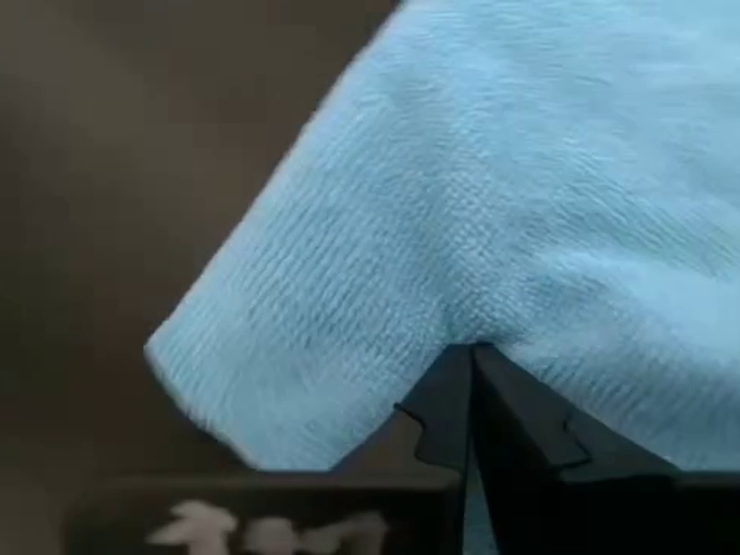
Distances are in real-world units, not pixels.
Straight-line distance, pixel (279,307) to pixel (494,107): 59 millimeters.
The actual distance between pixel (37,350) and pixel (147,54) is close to 66 millimeters.
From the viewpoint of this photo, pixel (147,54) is 113 millimeters away.
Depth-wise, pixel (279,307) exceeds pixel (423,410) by 27 millimeters.
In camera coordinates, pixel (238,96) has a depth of 109 millimeters.
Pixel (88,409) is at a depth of 107 millimeters.
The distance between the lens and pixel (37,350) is 109 millimeters.
